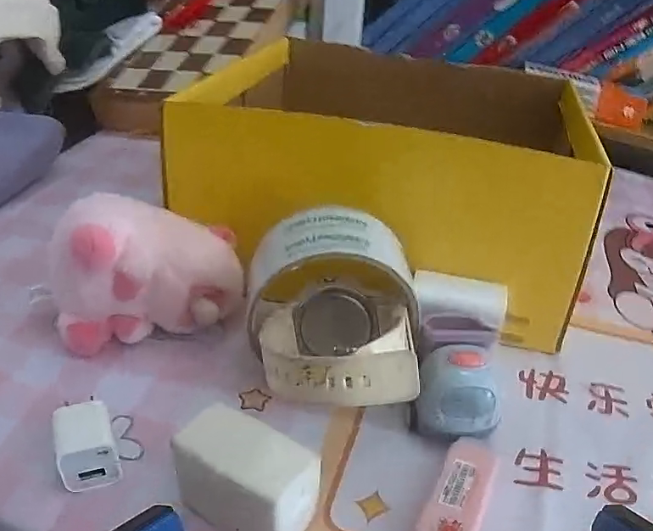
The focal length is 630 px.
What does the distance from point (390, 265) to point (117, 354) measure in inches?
6.35

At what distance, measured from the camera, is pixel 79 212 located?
0.31 m

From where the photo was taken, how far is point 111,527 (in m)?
0.24

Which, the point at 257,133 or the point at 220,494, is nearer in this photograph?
the point at 220,494

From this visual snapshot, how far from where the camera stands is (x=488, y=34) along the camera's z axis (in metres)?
0.72

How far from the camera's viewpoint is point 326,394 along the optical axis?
0.815 feet

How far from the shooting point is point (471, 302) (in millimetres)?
321

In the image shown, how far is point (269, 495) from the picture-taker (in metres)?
0.21

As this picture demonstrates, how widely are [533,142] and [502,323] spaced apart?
9.32 inches

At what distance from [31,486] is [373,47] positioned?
672mm

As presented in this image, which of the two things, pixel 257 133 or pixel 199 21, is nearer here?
pixel 257 133

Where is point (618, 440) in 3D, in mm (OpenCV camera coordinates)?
(151, 88, 294)

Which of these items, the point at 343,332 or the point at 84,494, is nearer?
the point at 84,494

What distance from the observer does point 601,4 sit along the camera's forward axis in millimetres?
660

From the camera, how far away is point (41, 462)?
0.27 metres

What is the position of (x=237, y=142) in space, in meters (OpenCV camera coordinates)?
(-0.049, -0.067, 0.337)

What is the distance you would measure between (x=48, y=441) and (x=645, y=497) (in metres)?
0.29

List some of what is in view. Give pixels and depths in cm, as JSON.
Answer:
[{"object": "chessboard", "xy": [211, 30], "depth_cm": 66.6}, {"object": "open yellow box", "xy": [381, 195], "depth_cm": 33.0}, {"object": "pink eraser-like case", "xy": [454, 505], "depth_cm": 23.6}, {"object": "small white USB plug", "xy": [88, 445], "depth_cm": 24.6}, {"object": "small blue toy car", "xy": [459, 386], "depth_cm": 27.5}, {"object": "pink plush pig", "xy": [143, 276], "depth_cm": 31.3}]
